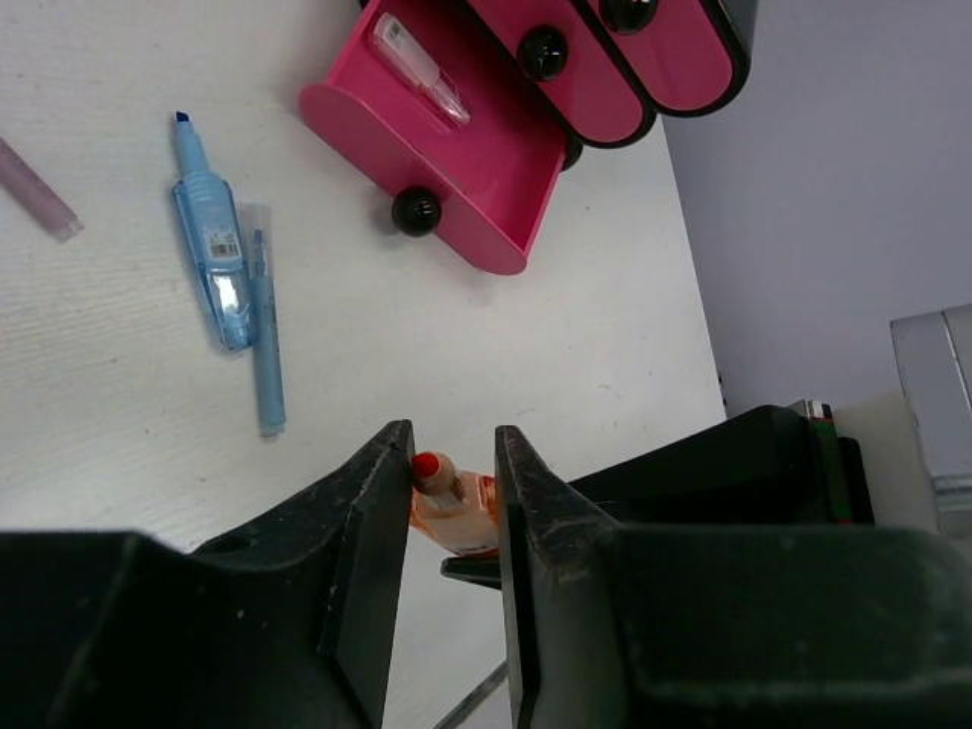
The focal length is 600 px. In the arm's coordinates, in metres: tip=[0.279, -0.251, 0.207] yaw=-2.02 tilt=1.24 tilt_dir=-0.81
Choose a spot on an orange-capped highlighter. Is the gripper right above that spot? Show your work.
Orange-capped highlighter: at (453, 501)
Going straight down, the gripper lands at: (175, 460)
Error right in the picture ≈ 0.004 m
Error up in the picture ≈ -0.016 m
Picture right, in the arm's axes = (cos(yaw), sin(yaw)) = (cos(-2.02), sin(-2.02)) = (-0.434, -0.901)
Picture up, in the arm's axes = (-sin(yaw), cos(yaw)) = (0.901, -0.434)
Move = error right × picture right + error up × picture up = 0.004 × (-0.434, -0.901) + (-0.016) × (0.901, -0.434) = (-0.016, 0.003) m
Target = tip + move = (0.279, -0.251) + (-0.016, 0.003) = (0.263, -0.248) m
Distance to move = √((-0.016)² + 0.003²) = 0.016 m
Lined up (within 0.02 m)? 0.016 < 0.02, so yes
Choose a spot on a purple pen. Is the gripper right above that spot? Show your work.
Purple pen: at (52, 211)
Going straight down, the gripper lands at: (175, 460)
Error right in the picture ≈ -0.063 m
Error up in the picture ≈ 0.099 m
Picture right, in the arm's axes = (cos(yaw), sin(yaw)) = (cos(-2.02), sin(-2.02)) = (-0.434, -0.901)
Picture up, in the arm's axes = (-sin(yaw), cos(yaw)) = (0.901, -0.434)
Move = error right × picture right + error up × picture up = -0.063 × (-0.434, -0.901) + 0.099 × (0.901, -0.434) = (0.117, 0.014) m
Target = tip + move = (0.279, -0.251) + (0.117, 0.014) = (0.396, -0.237) m
Distance to move = √(0.117² + 0.014²) = 0.118 m
Lined up (within 0.02 m)? 0.118 ≥ 0.02, so no
